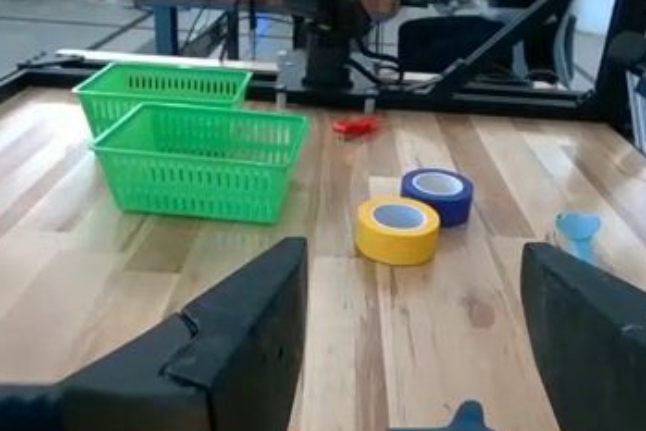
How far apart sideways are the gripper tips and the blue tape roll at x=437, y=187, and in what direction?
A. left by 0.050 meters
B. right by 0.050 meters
B
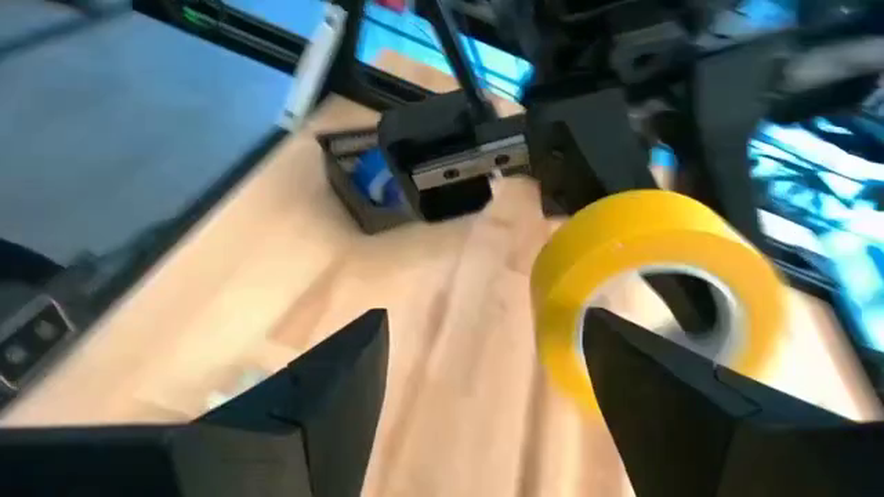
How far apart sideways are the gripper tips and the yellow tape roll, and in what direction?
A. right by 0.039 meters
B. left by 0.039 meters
A
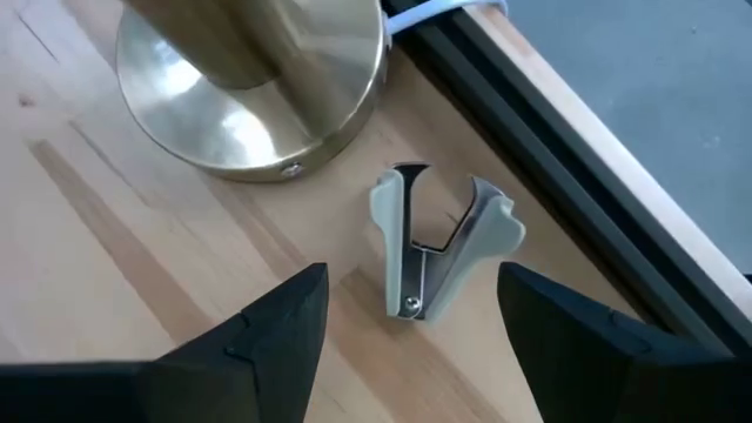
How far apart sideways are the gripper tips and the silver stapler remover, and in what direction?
right by 0.004 meters
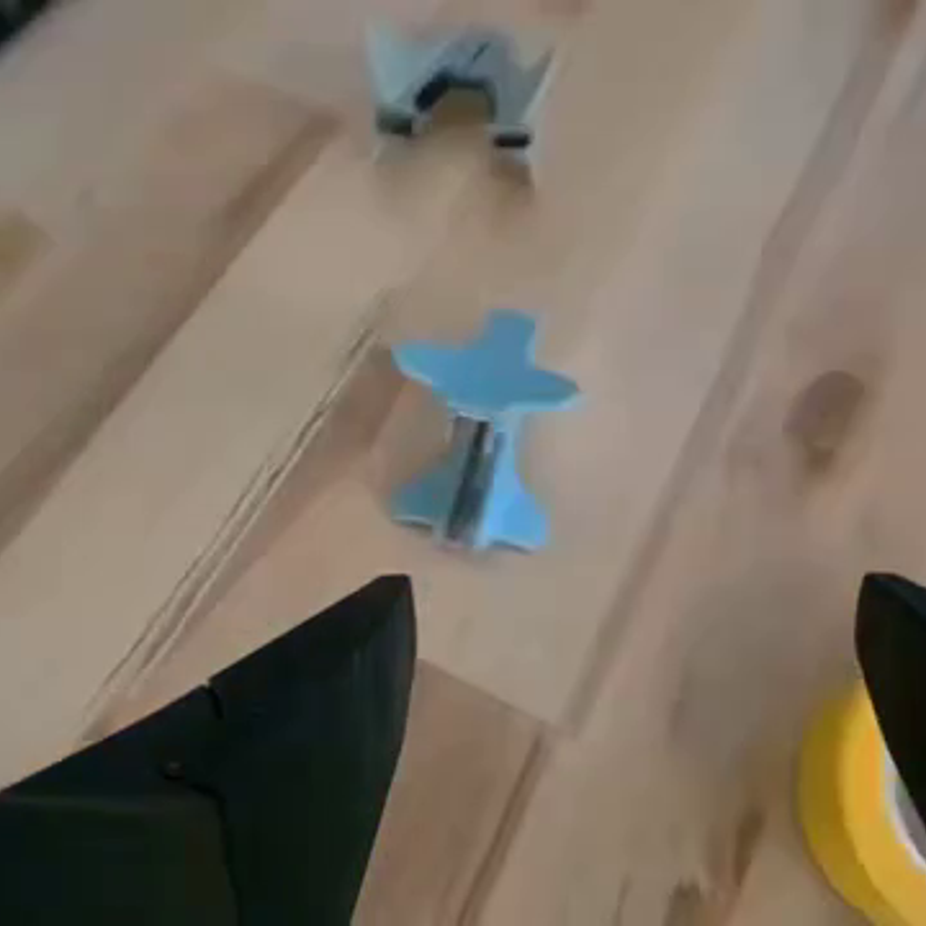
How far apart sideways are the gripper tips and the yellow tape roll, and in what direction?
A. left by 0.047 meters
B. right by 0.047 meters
B
